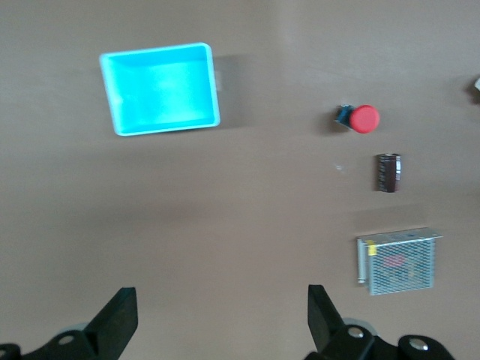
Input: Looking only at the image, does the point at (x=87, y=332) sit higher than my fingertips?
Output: no
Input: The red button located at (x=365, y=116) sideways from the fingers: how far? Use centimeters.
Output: 17.8cm to the right
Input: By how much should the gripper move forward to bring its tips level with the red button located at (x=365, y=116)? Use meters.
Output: 0.243m
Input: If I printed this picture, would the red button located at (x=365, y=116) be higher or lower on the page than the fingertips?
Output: higher
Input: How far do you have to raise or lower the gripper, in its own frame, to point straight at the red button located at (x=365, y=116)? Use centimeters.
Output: 13.2cm up
